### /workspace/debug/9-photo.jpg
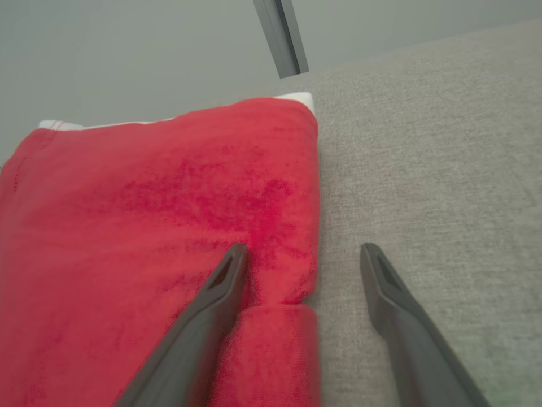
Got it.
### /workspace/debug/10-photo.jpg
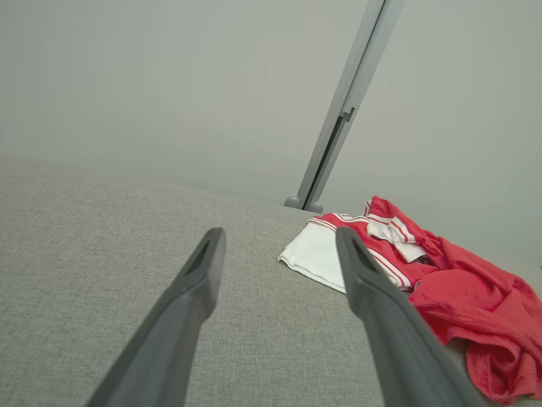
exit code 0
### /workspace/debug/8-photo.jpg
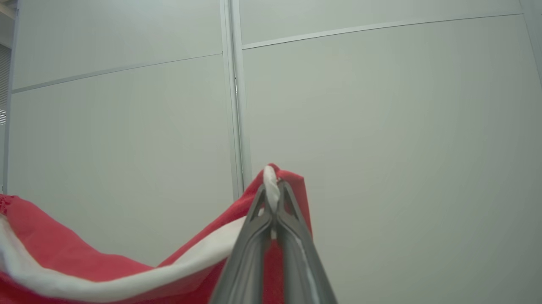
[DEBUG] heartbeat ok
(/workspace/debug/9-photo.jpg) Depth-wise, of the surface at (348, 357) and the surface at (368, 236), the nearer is the surface at (348, 357).
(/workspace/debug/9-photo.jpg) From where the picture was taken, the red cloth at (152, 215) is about 12 centimetres away.
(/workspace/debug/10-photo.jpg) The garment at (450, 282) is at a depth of 27 centimetres.
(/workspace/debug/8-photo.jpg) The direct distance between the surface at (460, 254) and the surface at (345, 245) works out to 33 centimetres.
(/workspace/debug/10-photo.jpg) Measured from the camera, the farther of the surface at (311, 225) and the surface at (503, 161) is the surface at (503, 161).
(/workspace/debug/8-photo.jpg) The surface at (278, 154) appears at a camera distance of 69 centimetres.
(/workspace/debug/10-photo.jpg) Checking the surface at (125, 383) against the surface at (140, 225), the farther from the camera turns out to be the surface at (140, 225).
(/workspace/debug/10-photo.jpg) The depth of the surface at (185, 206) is 35 centimetres.
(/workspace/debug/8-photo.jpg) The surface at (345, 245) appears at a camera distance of 64 centimetres.
